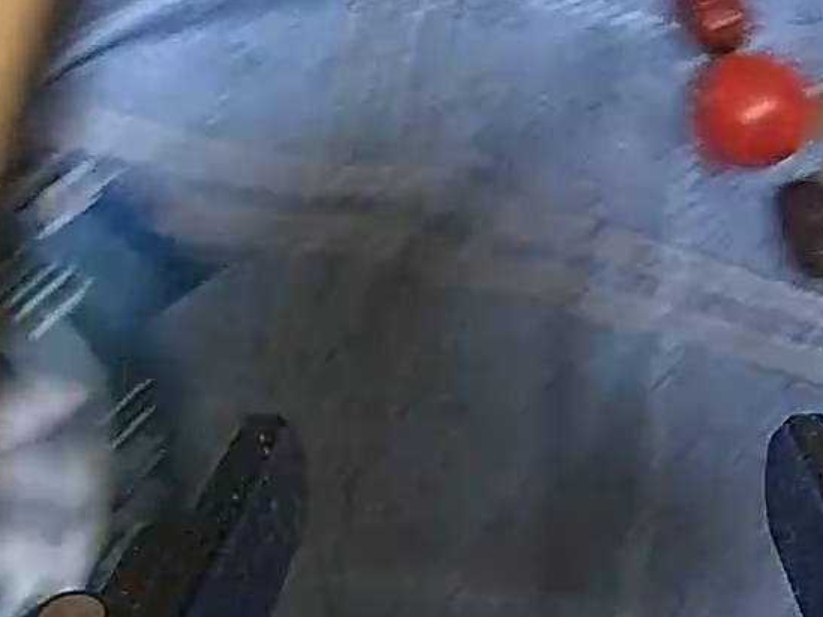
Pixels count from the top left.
Q1. To sit in the horizontal centre of the image, should the red tomato at (753,110) move right or left?
A1. left

Q2. Is the red tomato at (753,110) wider than 64 millimetres in width?
A2. no

